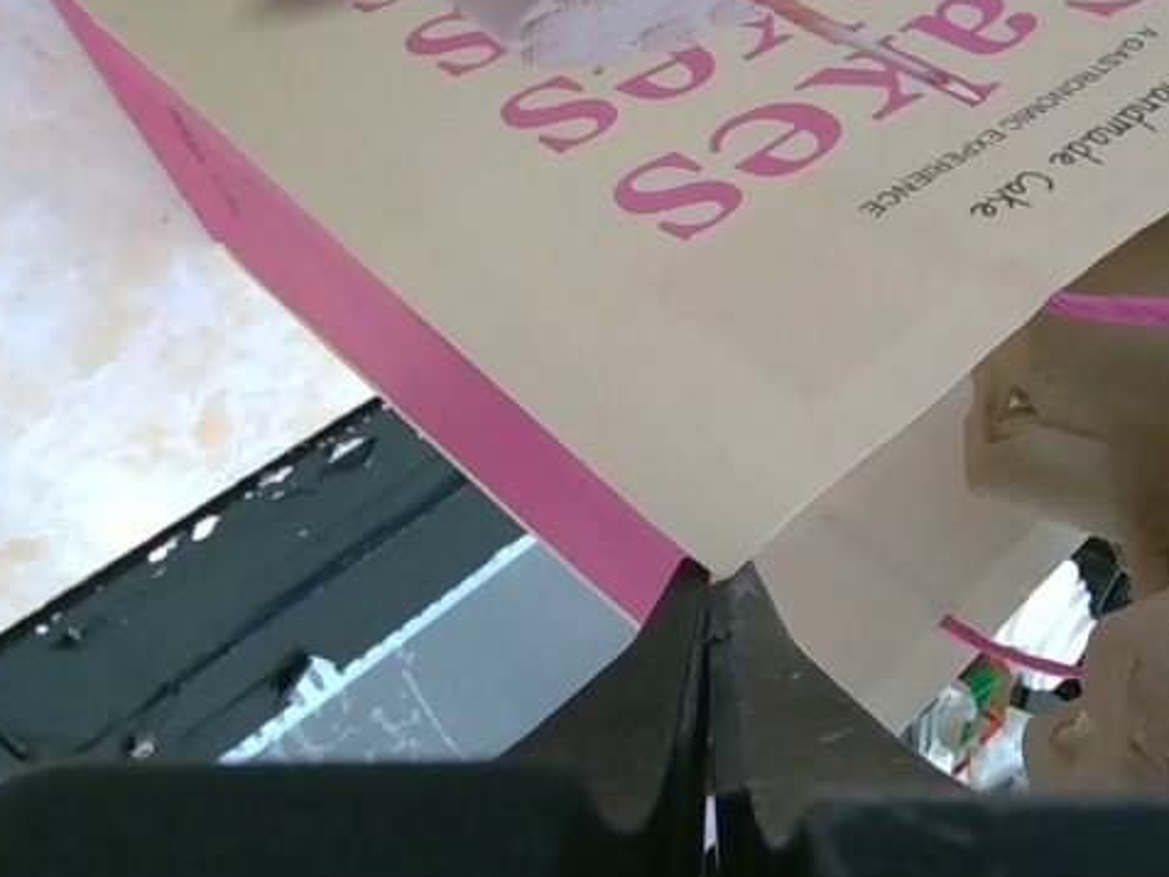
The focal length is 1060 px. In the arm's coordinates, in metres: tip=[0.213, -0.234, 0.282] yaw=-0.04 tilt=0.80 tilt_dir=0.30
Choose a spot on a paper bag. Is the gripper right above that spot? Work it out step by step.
Paper bag: pixel (662, 260)
Going straight down, the gripper lands at: (65, 113)
Offset right in the image ~ 0.022 m
Offset up in the image ~ 0.030 m (measured parallel to the ground, though from here the point appears below the landing spot)
Image right, in the arm's axes = (cos(yaw), sin(yaw)) = (cos(-0.04), sin(-0.04)) = (0.999, -0.040)
Image up, in the arm's axes = (-sin(yaw), cos(yaw)) = (0.040, 0.999)
Move = offset right * image right + offset up * image up = 0.022 * (0.999, -0.040) + 0.030 * (0.040, 0.999) = (0.023, 0.029) m
New position = tip + move = (0.213, -0.234) + (0.023, 0.029) = (0.236, -0.205) m
Length of the move = sqrt(0.023**2 + 0.029**2) = 0.037 m
Lined up (within 0.02 m)? 0.037 >= 0.02, so no
